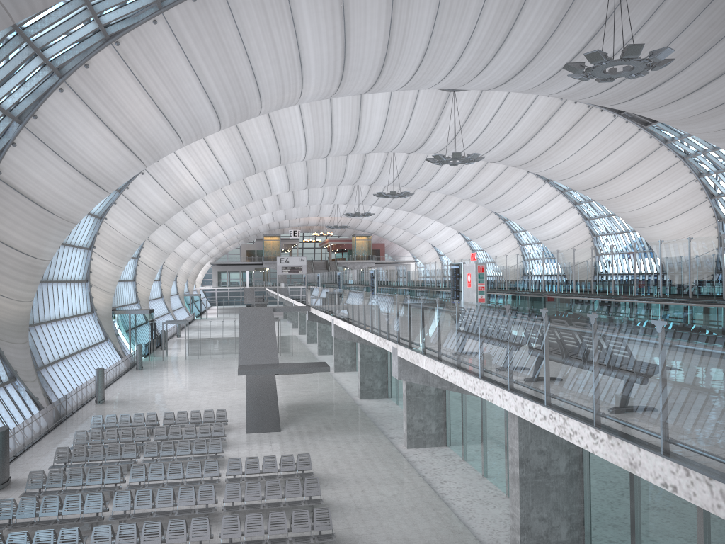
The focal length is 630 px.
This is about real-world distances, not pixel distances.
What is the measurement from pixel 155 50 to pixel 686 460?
24057mm

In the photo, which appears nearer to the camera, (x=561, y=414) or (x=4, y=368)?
(x=561, y=414)

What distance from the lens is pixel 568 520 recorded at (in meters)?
14.2

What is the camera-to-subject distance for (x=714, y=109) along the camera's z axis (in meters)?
34.4

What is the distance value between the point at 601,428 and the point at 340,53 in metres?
25.1

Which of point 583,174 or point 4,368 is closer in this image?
point 4,368

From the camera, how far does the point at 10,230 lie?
25957 mm

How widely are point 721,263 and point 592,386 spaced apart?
28.0ft

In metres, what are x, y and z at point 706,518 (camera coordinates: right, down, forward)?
(5.76, 4.11, 10.50)

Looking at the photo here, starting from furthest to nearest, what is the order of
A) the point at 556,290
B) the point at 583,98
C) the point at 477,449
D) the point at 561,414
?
the point at 583,98
the point at 477,449
the point at 556,290
the point at 561,414

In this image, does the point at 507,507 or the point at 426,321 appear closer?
the point at 426,321

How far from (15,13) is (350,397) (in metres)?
25.2

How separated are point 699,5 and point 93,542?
30854 mm

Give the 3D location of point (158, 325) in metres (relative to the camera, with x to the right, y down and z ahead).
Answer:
(-16.37, 4.30, 50.49)

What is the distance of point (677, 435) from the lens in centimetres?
472

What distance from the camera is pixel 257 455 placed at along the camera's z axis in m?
22.9

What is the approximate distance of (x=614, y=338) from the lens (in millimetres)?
5508

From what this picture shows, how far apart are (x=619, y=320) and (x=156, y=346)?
161 feet

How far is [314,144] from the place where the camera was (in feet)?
154

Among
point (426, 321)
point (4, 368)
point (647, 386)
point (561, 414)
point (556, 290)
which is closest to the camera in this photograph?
point (647, 386)

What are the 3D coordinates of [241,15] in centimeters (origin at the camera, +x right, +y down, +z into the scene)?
(-466, -991, 2424)

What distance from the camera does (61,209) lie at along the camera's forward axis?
2743 cm

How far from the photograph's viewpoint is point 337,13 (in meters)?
25.6
